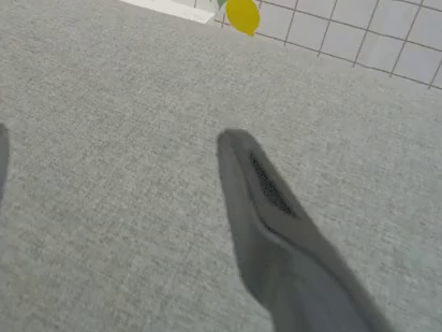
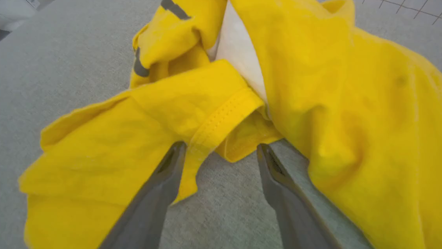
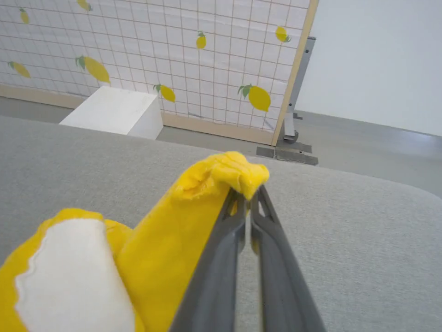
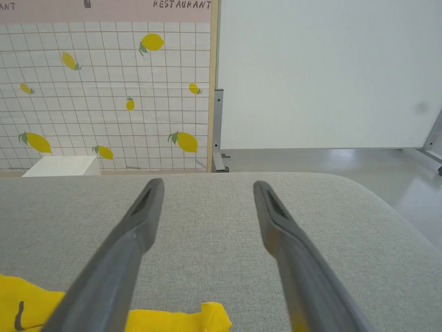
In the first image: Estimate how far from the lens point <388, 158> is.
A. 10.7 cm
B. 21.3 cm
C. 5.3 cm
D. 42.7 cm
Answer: B
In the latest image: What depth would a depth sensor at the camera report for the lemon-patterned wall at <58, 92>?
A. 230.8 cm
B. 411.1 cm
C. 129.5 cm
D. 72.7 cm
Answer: D
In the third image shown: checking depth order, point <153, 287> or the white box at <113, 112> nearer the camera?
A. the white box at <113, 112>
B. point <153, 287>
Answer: B
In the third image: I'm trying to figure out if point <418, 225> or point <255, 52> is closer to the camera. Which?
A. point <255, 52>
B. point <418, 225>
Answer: B
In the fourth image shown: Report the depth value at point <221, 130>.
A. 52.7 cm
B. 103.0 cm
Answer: B
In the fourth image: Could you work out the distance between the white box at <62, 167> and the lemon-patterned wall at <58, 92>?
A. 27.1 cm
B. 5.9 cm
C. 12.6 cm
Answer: A
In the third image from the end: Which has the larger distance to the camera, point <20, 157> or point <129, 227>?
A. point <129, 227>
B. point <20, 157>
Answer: B
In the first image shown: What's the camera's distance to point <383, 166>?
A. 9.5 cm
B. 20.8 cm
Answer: B
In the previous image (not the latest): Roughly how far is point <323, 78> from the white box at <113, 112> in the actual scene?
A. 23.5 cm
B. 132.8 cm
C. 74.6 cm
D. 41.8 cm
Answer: C
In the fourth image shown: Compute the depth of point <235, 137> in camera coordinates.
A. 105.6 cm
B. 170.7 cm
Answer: A
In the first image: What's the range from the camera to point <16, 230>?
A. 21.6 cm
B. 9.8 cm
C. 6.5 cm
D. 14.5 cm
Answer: D
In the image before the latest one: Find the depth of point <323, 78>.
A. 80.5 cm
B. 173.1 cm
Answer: A
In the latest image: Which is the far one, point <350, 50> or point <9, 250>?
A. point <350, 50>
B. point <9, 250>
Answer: A
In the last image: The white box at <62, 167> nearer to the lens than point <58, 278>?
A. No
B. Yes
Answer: A
